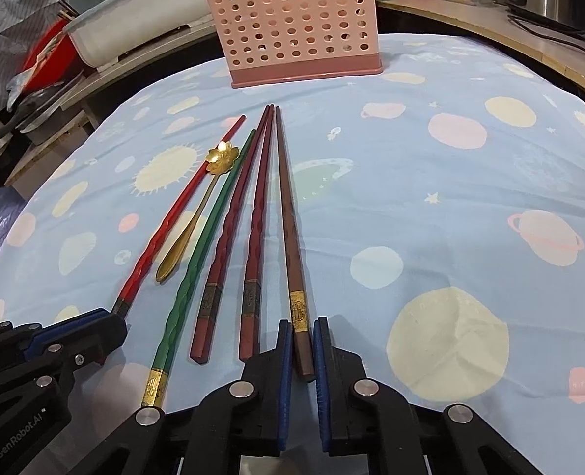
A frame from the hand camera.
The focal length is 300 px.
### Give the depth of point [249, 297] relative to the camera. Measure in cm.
I'd say 14.1 centimetres.

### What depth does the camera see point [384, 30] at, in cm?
Looks like 66.0 centimetres.

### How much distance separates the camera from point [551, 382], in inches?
About 3.2 inches from the camera.

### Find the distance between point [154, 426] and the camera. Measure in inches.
Approximately 2.3 inches.

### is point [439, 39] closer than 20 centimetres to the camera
No

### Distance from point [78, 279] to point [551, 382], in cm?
Around 28.8 centimetres, point to point.

